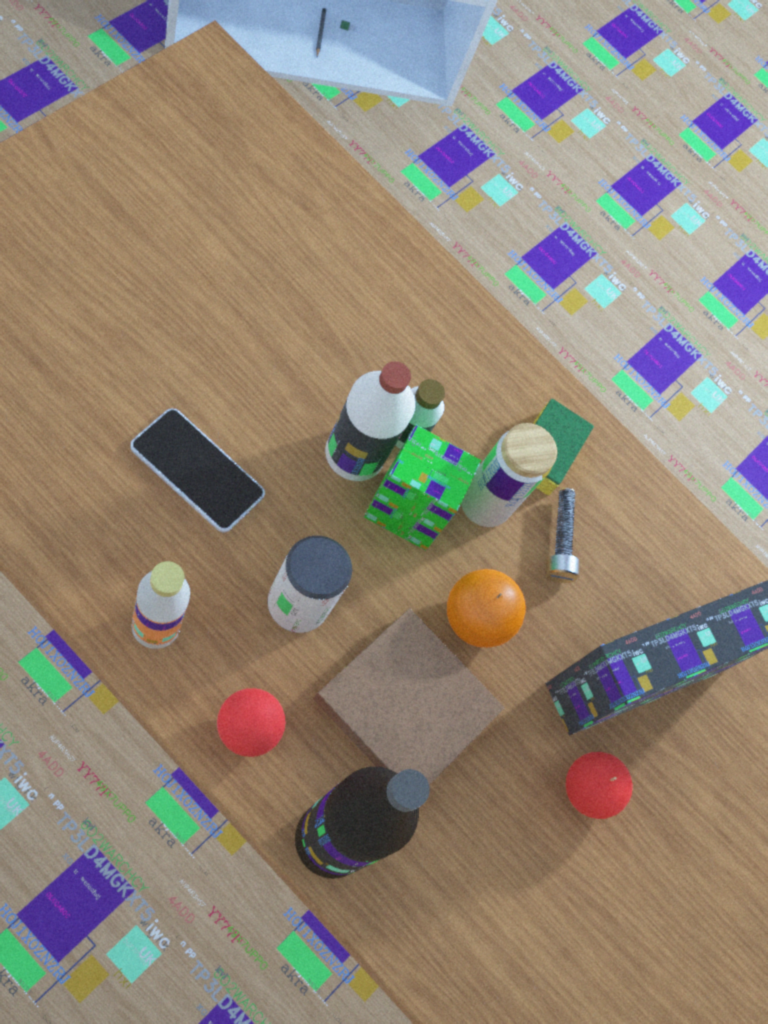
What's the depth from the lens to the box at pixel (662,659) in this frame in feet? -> About 3.9 feet
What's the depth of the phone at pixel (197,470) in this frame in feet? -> About 4.3 feet
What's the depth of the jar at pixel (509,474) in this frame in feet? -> About 4.1 feet
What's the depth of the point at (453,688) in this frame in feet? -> About 4.2 feet
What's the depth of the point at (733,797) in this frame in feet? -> About 4.4 feet
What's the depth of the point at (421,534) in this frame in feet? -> About 4.3 feet
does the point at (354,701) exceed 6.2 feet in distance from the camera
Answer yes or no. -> No
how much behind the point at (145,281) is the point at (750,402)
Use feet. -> About 3.4 feet
